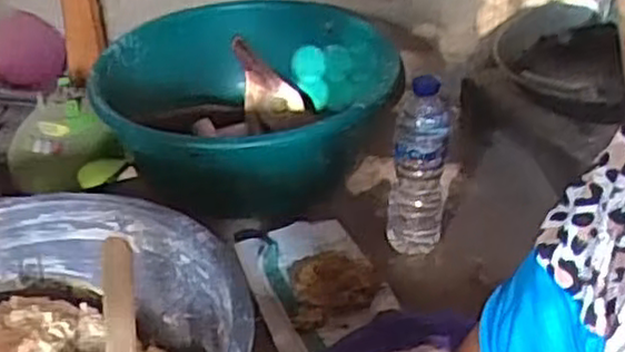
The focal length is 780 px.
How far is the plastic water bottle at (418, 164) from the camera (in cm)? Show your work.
Edge pixels: (428, 74), (411, 255)
Real size ≈ 22.1 cm
Size in the image = sqrt((428 - 411)^2 + (255 - 74)^2) = 182 px
Distance from the camera = focal length * real size / size in the image = 780 * 22.1 / 182 = 94.7 cm
